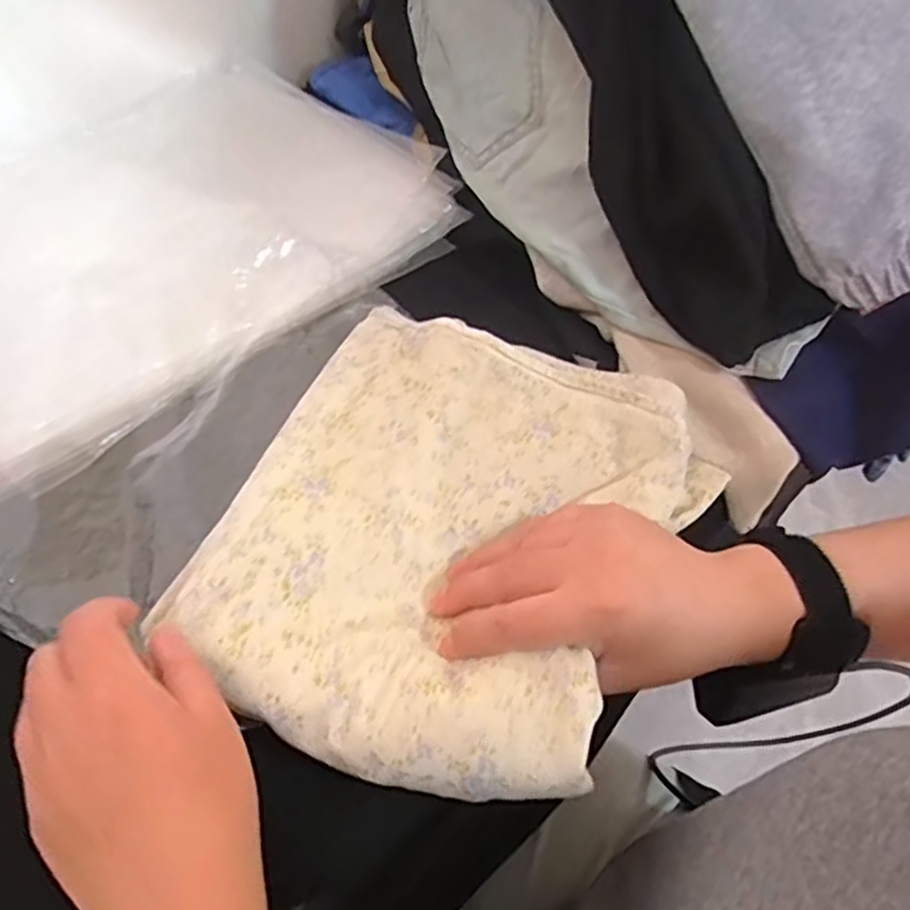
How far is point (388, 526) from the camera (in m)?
0.346
